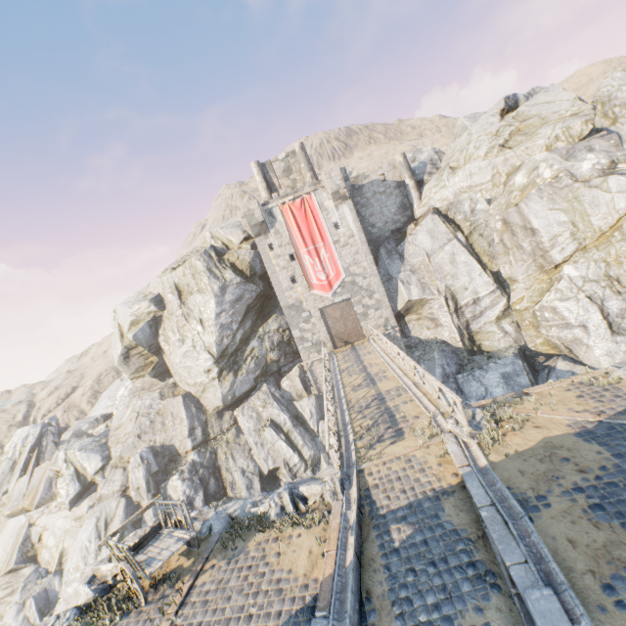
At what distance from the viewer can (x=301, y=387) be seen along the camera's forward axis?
2869 centimetres

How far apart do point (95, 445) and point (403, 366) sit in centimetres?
2950

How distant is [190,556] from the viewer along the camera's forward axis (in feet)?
30.5

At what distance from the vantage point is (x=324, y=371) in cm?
1814

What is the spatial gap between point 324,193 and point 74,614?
27.2 m

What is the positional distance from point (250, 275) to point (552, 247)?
920 inches

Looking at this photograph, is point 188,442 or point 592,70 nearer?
point 188,442

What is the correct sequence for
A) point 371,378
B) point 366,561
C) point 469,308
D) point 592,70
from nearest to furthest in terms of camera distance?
point 366,561 → point 371,378 → point 469,308 → point 592,70

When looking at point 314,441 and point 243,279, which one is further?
point 243,279

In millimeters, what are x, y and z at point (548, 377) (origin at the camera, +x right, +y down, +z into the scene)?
(15290, 4164, 20344)

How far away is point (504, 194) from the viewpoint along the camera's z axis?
2412 centimetres

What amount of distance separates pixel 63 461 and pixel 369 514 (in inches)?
1253

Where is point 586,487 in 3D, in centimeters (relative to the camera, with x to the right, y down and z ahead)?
(586, 374, 671)

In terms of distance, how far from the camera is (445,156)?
2966 centimetres

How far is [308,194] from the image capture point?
88.6 ft

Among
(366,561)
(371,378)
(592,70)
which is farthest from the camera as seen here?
(592,70)

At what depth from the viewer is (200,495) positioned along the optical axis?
81.0 feet

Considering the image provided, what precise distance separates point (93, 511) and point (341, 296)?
26935mm

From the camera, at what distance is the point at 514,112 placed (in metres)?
26.3

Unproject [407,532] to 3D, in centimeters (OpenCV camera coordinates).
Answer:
(234, 545, 777)

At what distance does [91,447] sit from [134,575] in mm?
26903

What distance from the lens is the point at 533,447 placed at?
8359mm
